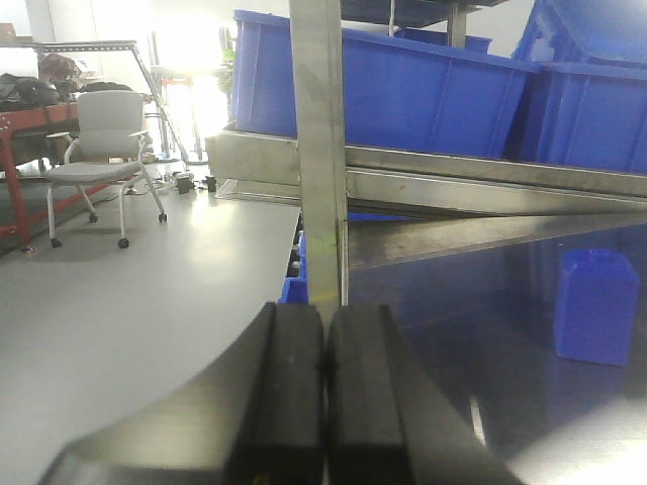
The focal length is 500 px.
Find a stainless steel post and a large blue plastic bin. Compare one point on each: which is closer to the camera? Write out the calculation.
Stainless steel post: at (315, 19), depth ≈ 60.6 cm
Large blue plastic bin: at (417, 96), depth ≈ 78.0 cm
Comparison: 60.6 < 78.0
Closer to the camera: stainless steel post
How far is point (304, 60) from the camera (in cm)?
63.4
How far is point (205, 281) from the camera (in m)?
2.216
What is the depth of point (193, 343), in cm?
173.9
